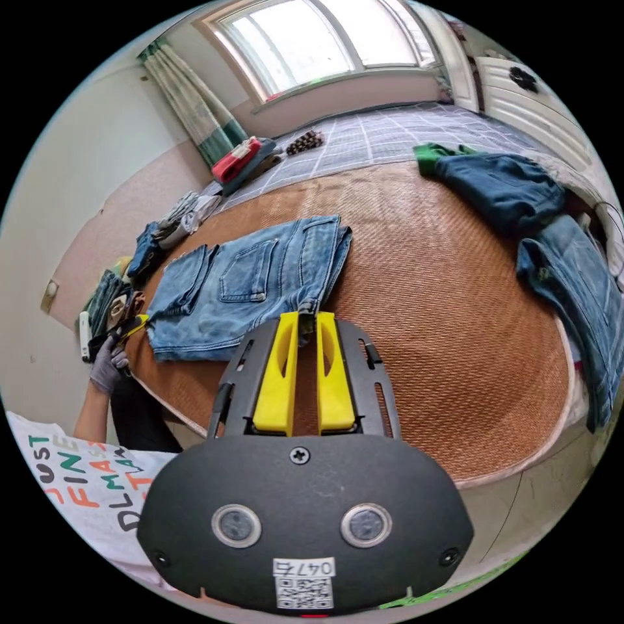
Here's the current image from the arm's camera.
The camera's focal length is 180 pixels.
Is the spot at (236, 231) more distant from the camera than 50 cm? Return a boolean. True
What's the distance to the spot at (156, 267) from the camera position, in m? About 0.883 m.
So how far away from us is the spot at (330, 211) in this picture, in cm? About 46.8 cm.
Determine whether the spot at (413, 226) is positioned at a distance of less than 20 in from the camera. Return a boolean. True
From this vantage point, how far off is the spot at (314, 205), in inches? About 20.2 in.
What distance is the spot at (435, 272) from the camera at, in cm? About 28.2 cm.
